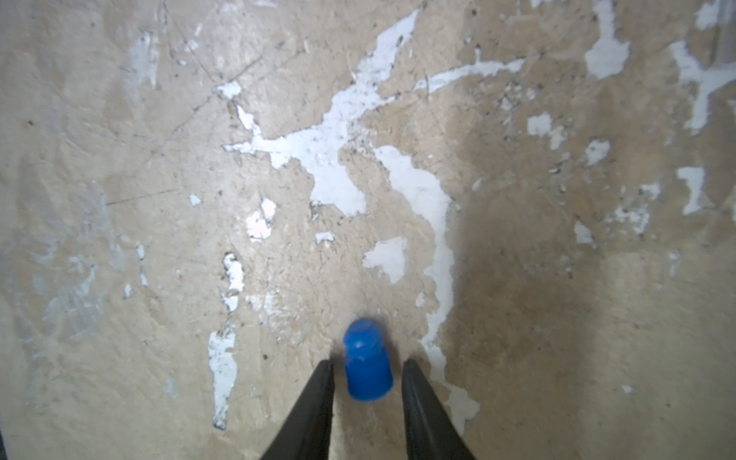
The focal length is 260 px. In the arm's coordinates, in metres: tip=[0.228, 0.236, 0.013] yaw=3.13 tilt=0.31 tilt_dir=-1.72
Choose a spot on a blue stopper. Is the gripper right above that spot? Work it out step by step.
Blue stopper: pixel (367, 366)
Going straight down, the gripper lands at: (368, 376)
Gap right in the picture ≈ -0.001 m
Gap up in the picture ≈ 0.009 m
Picture right, in the arm's axes = (cos(yaw), sin(yaw)) = (cos(3.13), sin(3.13)) = (-1.000, 0.012)
Picture up, in the arm's axes = (-sin(yaw), cos(yaw)) = (-0.012, -1.000)
Move = gap right · picture right + gap up · picture up = -0.001 · (-1.000, 0.012) + 0.009 · (-0.012, -1.000) = (0.001, -0.009) m
New position = tip + move = (0.228, 0.236) + (0.001, -0.009) = (0.229, 0.227) m
Distance to move = √(0.001² + (-0.009)²) = 0.009 m
Lined up (within 0.02 m)? 0.009 < 0.02, so yes
